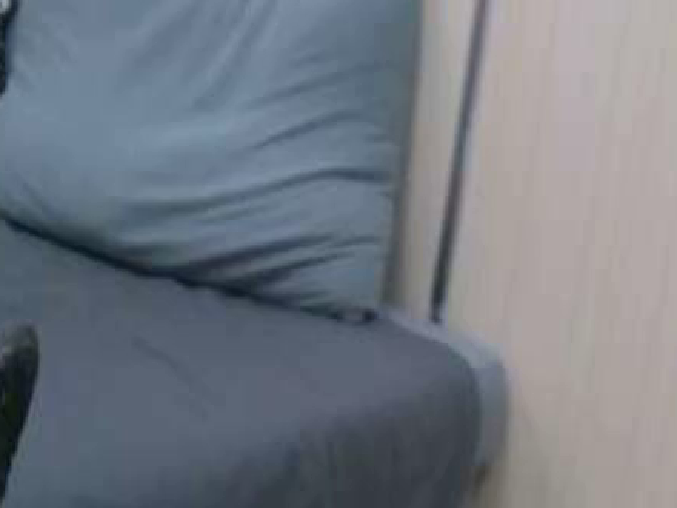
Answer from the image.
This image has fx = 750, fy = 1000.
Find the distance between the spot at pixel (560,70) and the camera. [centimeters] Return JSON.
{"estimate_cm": 100.5}
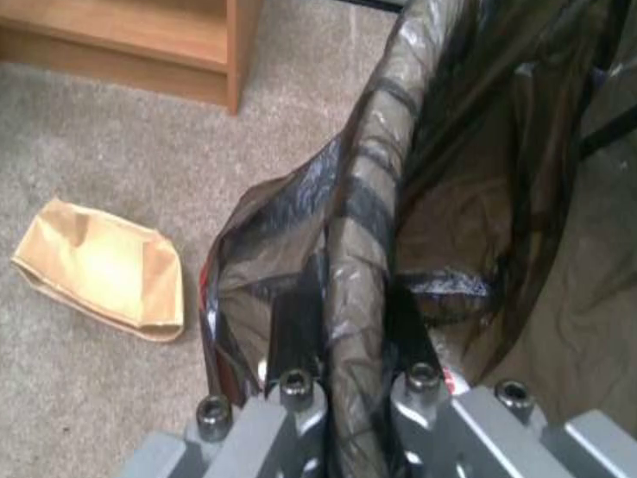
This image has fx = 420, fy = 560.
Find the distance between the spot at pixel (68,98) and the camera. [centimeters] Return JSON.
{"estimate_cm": 62.0}
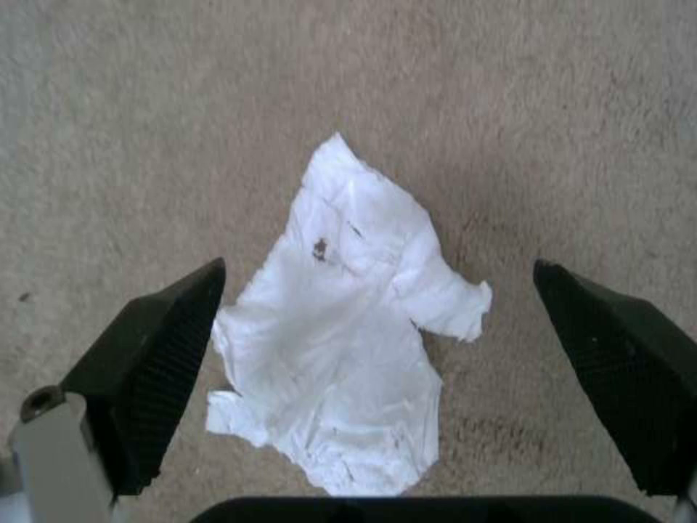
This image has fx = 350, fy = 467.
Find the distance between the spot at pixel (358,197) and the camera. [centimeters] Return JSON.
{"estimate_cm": 16.4}
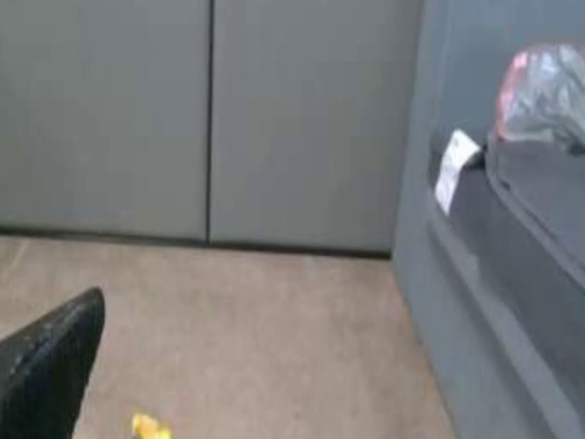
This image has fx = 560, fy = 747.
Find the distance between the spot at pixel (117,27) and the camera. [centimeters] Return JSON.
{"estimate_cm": 109.5}
